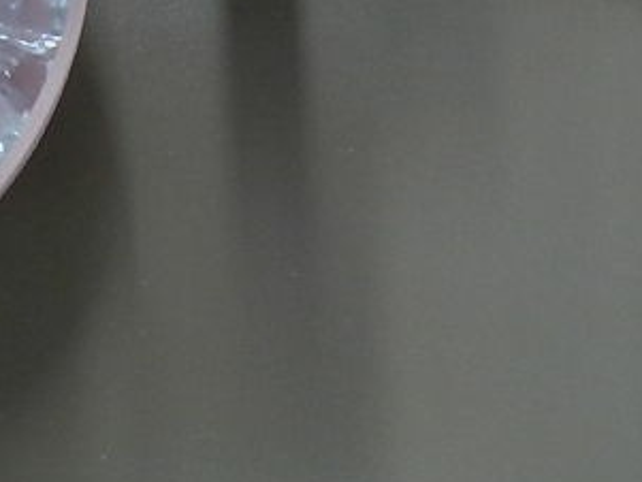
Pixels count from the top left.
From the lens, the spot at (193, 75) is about 31.8 cm away.
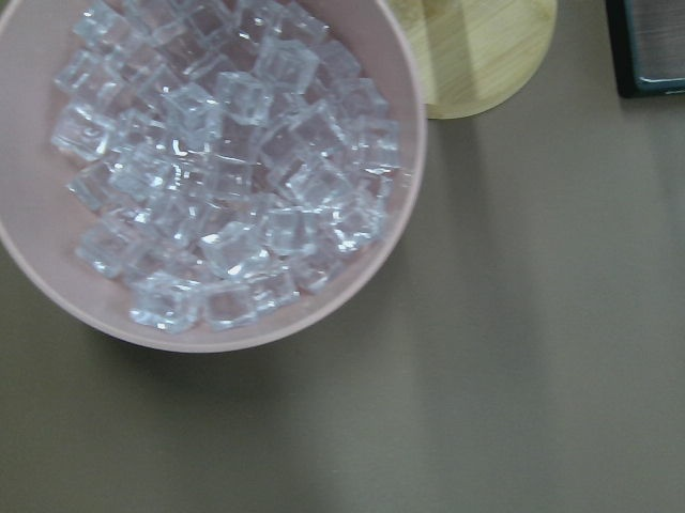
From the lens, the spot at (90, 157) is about 26.3 cm away.
